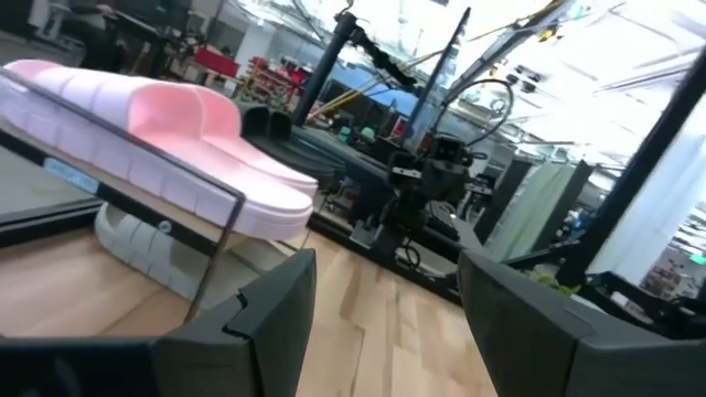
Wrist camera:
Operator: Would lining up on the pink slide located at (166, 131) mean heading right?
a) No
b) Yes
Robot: a) No
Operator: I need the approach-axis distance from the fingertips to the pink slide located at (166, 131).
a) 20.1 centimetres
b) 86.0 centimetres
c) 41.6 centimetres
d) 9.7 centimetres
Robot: a) 20.1 centimetres
